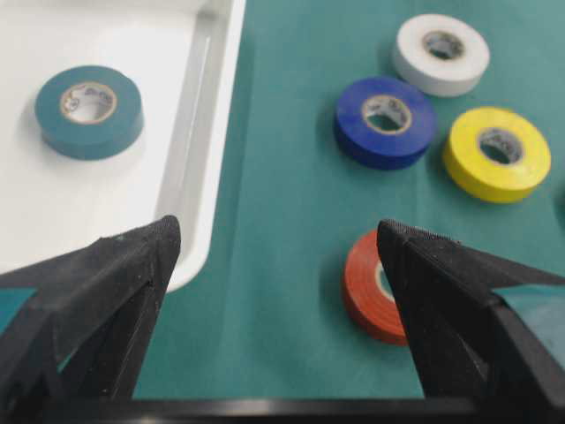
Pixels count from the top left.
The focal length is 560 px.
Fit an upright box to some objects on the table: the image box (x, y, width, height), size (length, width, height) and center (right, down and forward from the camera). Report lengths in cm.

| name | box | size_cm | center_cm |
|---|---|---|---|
| blue tape roll | [335, 77, 101, 93] | [7.4, 7.0, 1.9] | [7.4, -6.4, 41.6] |
| blue tape roll | [35, 66, 108, 94] | [6.7, 6.7, 2.3] | [-13.2, -6.6, 38.7] |
| yellow tape roll | [443, 107, 108, 96] | [7.3, 7.2, 2.0] | [15.5, -4.0, 41.3] |

